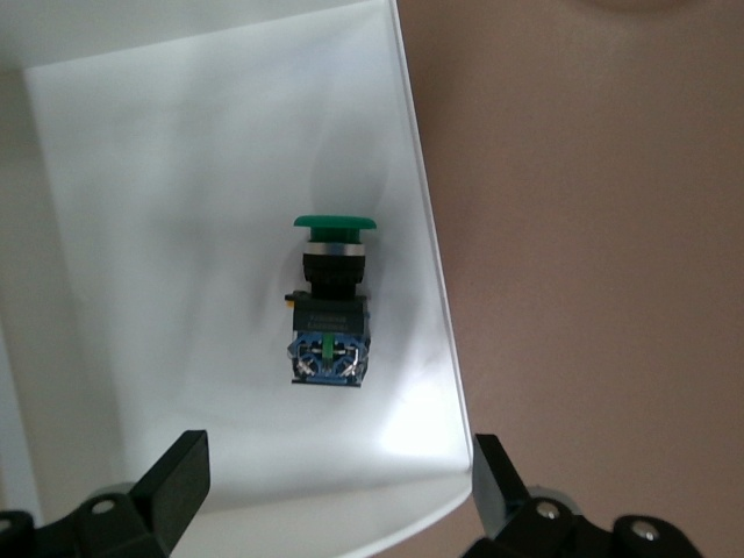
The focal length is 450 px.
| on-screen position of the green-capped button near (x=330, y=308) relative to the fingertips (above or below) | above |
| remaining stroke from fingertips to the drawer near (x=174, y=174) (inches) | 3.6 |
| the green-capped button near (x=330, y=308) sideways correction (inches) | left 0.4 |
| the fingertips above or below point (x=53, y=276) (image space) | below |
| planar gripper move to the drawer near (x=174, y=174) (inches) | left 3.8, then up 4.2 |
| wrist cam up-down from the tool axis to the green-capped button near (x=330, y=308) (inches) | up 1.6 |
